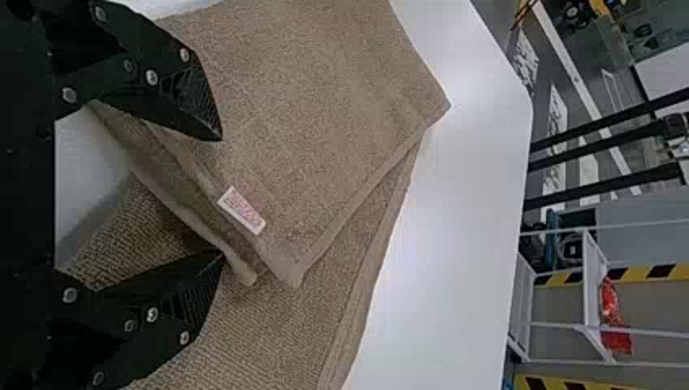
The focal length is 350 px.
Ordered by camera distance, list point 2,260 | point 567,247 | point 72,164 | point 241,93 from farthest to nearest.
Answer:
point 567,247 → point 241,93 → point 72,164 → point 2,260

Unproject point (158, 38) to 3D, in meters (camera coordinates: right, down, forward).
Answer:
(-0.079, -0.065, 0.145)

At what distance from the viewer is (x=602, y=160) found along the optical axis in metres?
4.456

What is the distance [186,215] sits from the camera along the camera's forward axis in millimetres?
191

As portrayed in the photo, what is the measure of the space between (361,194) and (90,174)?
0.170 m

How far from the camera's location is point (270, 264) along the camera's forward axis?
203 millimetres

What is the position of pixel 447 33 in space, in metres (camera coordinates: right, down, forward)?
(0.137, -0.223, 0.490)

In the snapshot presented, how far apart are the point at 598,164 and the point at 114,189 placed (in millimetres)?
5218

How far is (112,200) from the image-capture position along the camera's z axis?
17.5cm

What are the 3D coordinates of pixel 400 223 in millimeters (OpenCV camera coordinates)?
(46, 27, 318)

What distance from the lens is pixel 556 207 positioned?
2699mm

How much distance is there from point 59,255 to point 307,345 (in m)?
0.137

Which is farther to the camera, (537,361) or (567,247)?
(567,247)

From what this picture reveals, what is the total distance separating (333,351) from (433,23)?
1.394 ft

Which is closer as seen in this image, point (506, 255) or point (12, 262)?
point (12, 262)

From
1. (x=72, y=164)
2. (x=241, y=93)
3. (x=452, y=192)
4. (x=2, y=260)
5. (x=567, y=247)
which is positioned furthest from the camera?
(x=567, y=247)

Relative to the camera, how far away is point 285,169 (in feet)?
0.766

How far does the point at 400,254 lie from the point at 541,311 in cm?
212.9

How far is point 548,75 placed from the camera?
3.882 m

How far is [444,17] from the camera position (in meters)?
0.496

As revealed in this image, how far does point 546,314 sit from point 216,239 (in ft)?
7.443

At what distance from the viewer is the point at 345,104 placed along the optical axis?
0.288 metres
